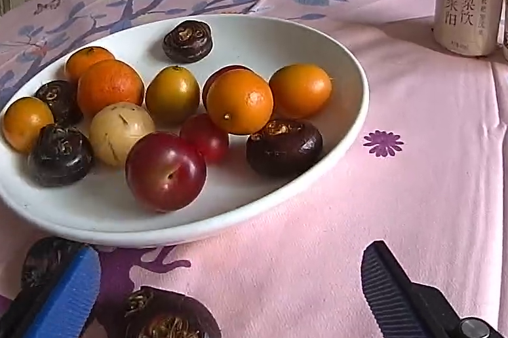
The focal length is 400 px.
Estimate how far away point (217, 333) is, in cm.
15.1
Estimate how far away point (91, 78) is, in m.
0.26
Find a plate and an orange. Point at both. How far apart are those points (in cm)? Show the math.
Plate: pixel (96, 210), depth ≈ 21.8 cm
Orange: pixel (238, 98), depth ≈ 20.6 cm
Offset in the image plane ≈ 10.1 cm
Depth offset = 21.8 - 20.6 = 1.2 cm
Distance = √(offset in the image plane² + depth offset²) = √(10.1² + 1.2²) = 10.2 cm
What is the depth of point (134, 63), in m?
0.35
